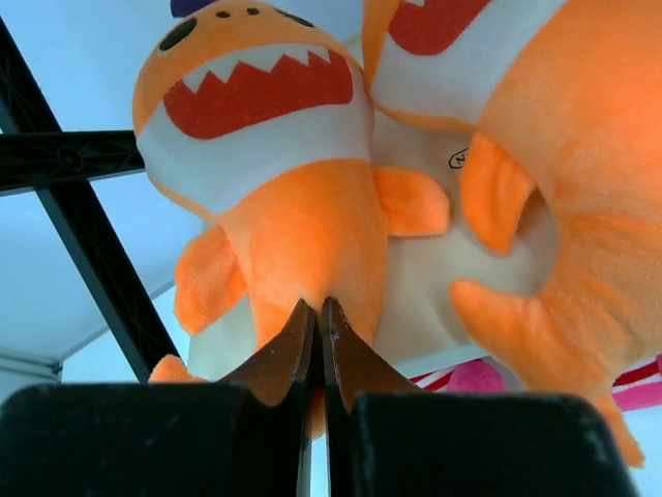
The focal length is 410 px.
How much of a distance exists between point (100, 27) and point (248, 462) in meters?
0.473

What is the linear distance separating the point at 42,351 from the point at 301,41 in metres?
0.808

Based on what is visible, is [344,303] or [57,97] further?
[57,97]

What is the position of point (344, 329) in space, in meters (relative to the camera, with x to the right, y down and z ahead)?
(0.004, 0.021, 0.110)

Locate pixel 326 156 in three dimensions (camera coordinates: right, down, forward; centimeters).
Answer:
(-0.2, -3.6, 15.5)

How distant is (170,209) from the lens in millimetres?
568

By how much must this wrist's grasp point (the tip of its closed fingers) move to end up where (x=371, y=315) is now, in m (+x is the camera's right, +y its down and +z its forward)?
(0.020, 0.005, 0.012)

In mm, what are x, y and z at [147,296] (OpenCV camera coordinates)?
(-107, 26, 236)

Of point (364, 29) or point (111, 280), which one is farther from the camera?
point (111, 280)

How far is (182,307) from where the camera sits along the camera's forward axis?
0.163 m

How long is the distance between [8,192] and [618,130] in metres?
0.239

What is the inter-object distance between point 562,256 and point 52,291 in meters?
0.711

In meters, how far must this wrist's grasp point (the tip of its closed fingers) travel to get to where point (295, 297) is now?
0.011

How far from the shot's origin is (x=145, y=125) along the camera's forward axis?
151mm

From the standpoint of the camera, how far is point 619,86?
104 millimetres

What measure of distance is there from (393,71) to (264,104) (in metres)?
0.055

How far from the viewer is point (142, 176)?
51.7cm

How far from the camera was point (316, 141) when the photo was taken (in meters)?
0.154

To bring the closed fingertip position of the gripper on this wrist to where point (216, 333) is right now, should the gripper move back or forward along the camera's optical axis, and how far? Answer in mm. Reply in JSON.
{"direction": "forward", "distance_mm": 72}

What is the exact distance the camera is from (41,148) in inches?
7.90

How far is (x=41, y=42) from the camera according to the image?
1.252 ft

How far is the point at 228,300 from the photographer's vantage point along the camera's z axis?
171 mm

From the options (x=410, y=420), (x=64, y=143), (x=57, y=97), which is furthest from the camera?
(x=57, y=97)

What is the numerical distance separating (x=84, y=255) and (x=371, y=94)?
167 mm

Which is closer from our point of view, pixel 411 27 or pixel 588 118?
pixel 588 118

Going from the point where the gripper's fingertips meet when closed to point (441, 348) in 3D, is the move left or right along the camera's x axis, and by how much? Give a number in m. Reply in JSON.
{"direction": "right", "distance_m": 0.047}

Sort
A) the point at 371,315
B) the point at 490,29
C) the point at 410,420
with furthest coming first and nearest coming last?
the point at 371,315
the point at 490,29
the point at 410,420
